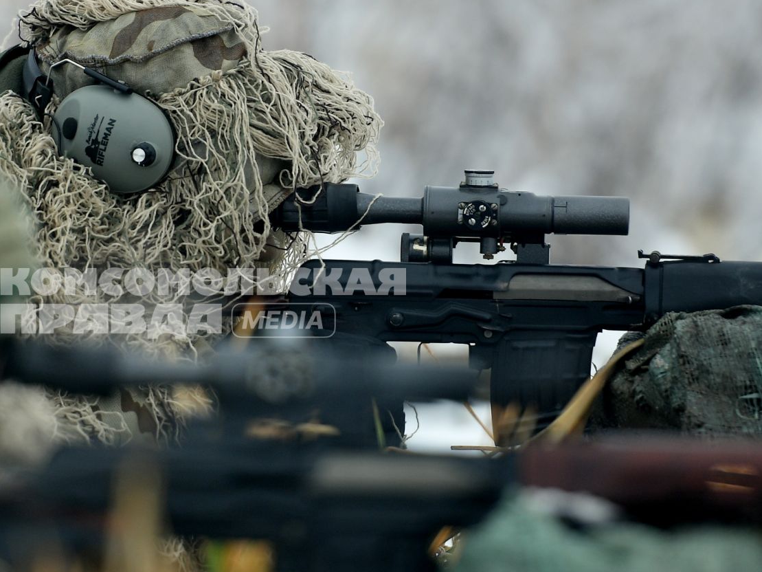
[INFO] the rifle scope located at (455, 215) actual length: 0.37 m.
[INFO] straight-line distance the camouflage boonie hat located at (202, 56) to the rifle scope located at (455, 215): 0.38 m.
